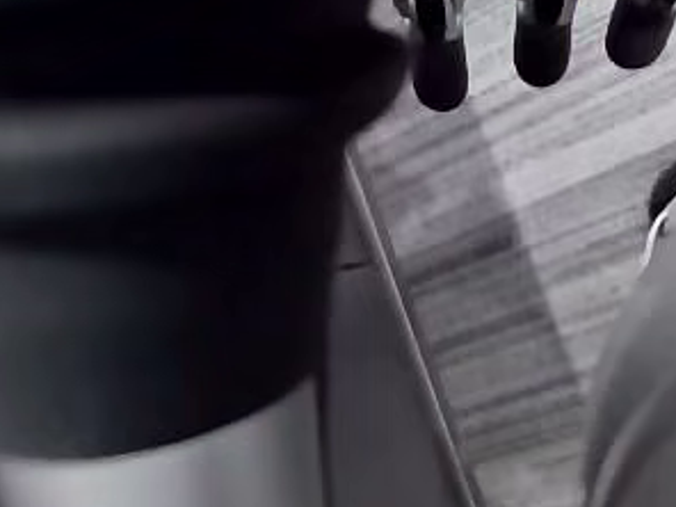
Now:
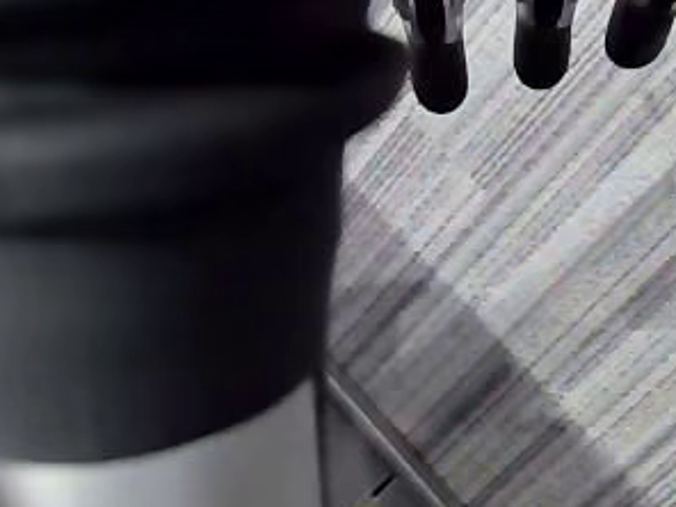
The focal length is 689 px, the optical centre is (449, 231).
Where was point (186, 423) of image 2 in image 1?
on the gripper
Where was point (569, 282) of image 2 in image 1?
[603, 182]
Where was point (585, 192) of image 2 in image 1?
[657, 101]
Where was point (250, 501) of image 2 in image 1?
on the gripper
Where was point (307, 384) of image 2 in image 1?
on the gripper
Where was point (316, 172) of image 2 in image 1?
on the gripper
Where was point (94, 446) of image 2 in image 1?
on the gripper
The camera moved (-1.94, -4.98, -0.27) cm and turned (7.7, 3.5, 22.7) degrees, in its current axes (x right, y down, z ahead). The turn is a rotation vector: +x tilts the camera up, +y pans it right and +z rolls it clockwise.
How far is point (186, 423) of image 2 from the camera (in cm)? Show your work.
In image 1: it moves with the camera, so can't triangulate
Depth by eye: about 6.0 cm
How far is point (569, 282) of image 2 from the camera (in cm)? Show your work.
In image 1: (603, 182)
Lens distortion: small
Corrected for the turn = (603, 182) rotated by (-7.7, -3.5, -22.7) degrees = (547, 226)
Parallax in y = 226 - 282 = -56 px
Pixels from centre = 226 - 231 = -5 px
Depth = (focal length * move down - pixels from centre * move ahead) / parallax = (689 * (-4.98) - (-5) * (-0.27)) / (-56) = (-3431.22 - 1.35) / (-56) = -3432.57 / (-56) = 61.3 cm
